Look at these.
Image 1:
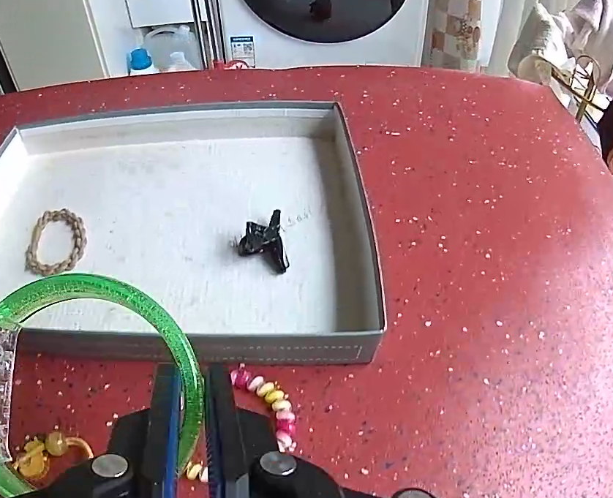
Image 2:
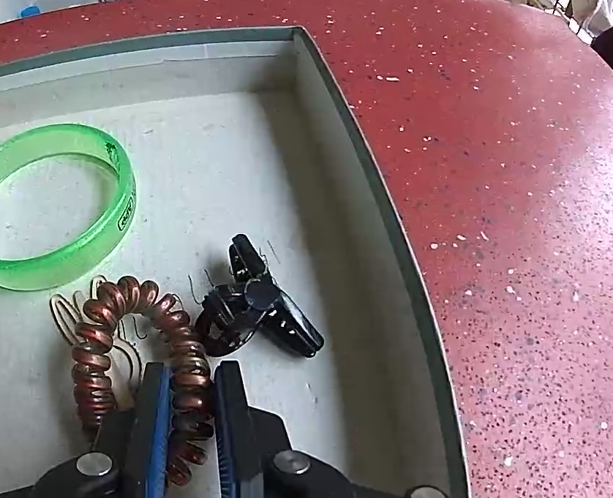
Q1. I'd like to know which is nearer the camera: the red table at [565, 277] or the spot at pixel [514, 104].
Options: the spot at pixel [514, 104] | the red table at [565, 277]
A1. the red table at [565, 277]

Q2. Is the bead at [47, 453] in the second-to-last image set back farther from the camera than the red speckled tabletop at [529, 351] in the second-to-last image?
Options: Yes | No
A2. No

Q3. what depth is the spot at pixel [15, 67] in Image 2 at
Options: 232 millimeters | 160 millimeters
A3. 160 millimeters

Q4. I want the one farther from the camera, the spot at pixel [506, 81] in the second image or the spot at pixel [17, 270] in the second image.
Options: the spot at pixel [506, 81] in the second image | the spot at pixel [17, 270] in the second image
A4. the spot at pixel [506, 81] in the second image

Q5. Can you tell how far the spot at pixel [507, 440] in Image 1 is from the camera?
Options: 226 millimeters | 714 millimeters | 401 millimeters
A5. 226 millimeters

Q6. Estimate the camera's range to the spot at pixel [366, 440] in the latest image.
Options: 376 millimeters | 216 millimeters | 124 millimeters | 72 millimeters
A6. 124 millimeters

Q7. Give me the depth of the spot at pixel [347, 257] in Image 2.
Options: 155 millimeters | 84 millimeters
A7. 155 millimeters

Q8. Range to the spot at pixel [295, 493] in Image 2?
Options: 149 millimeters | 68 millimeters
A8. 68 millimeters

